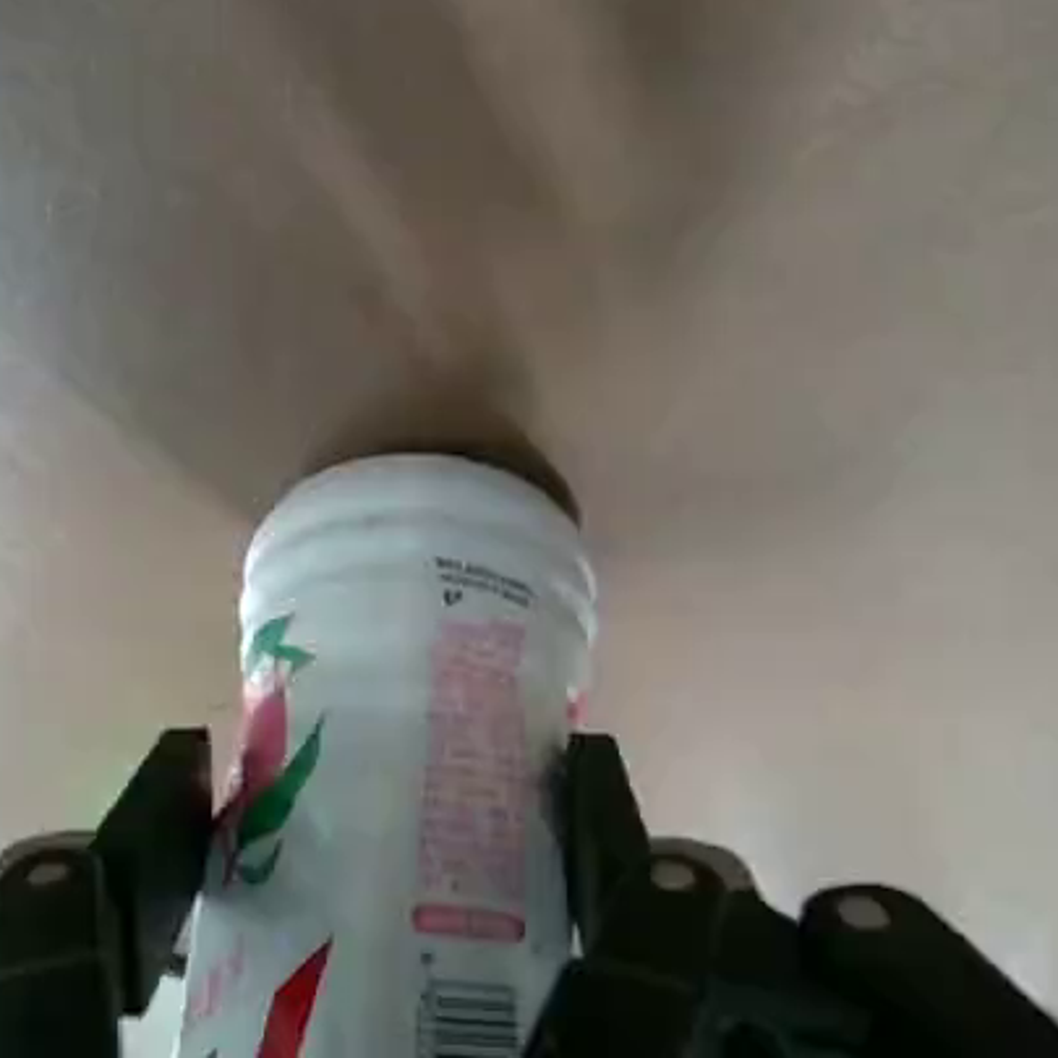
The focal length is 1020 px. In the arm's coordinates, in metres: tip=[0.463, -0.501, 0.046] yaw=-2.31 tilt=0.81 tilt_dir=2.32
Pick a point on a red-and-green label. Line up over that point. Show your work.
Red-and-green label: at (393, 719)
Spot straight below the gripper: (427, 490)
Error right in the image ≈ 0.001 m
Error up in the image ≈ 0.027 m (measured in the arm's xy plane; from this camera angle, the point appears below the landing spot)
Image right, in the arm's axes = (cos(yaw), sin(yaw)) = (cos(-2.31), sin(-2.31)) = (-0.674, -0.739)
Image up, in the arm's axes = (-sin(yaw), cos(yaw)) = (0.739, -0.674)
Move = error right × image right + error up × image up = 0.001 × (-0.674, -0.739) + 0.027 × (0.739, -0.674) = (0.019, -0.019) m
Goal = tip + move = (0.463, -0.501) + (0.019, -0.019) = (0.482, -0.520) m
Length of the move = √(0.019² + (-0.019)²) = 0.027 m
Already lined up (within 0.02 m)? 0.027 ≥ 0.02, so no
